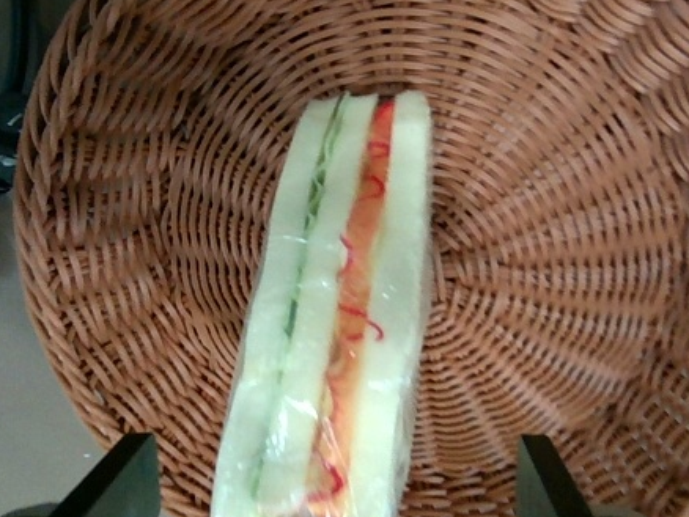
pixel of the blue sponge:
Blue sponge not found
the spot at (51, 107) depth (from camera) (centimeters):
22.0
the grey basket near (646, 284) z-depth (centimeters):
Grey basket not visible
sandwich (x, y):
(327, 341)
